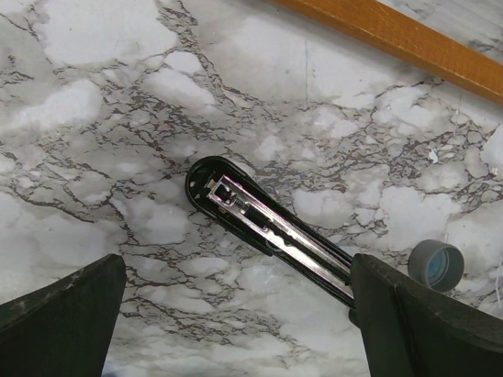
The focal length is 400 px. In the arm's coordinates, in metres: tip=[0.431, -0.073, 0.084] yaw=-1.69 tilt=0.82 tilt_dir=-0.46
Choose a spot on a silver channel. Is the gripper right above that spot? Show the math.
Silver channel: at (242, 201)
Where the gripper would land: (201, 234)
Offset right in the picture ≈ 0.019 m
Offset up in the picture ≈ 0.018 m
Picture right, in the arm's axes = (cos(yaw), sin(yaw)) = (cos(-1.69), sin(-1.69)) = (-0.119, -0.993)
Picture up, in the arm's axes = (-sin(yaw), cos(yaw)) = (0.993, -0.119)
Move = offset right * picture right + offset up * picture up = 0.019 * (-0.119, -0.993) + 0.018 * (0.993, -0.119) = (0.016, -0.021) m
Goal = tip + move = (0.431, -0.073) + (0.016, -0.021) = (0.447, -0.094) m
Length of the move = sqrt(0.016^2 + (-0.021)^2) = 0.026 m
Lined up (within 0.02 m)? 0.026 >= 0.02, so no
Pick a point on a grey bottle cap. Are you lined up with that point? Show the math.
Grey bottle cap: at (434, 265)
Where the gripper would land: (201, 234)
Offset right in the picture ≈ 0.147 m
Offset up in the picture ≈ -0.027 m
Picture right, in the arm's axes = (cos(yaw), sin(yaw)) = (cos(-1.69), sin(-1.69)) = (-0.119, -0.993)
Picture up, in the arm's axes = (-sin(yaw), cos(yaw)) = (0.993, -0.119)
Move = offset right * picture right + offset up * picture up = 0.147 * (-0.119, -0.993) + (-0.027) * (0.993, -0.119) = (-0.044, -0.143) m
Goal = tip + move = (0.431, -0.073) + (-0.044, -0.143) = (0.387, -0.216) m
Length of the move = sqrt((-0.044)^2 + (-0.143)^2) = 0.150 m
Lined up (within 0.02 m)? 0.150 >= 0.02, so no
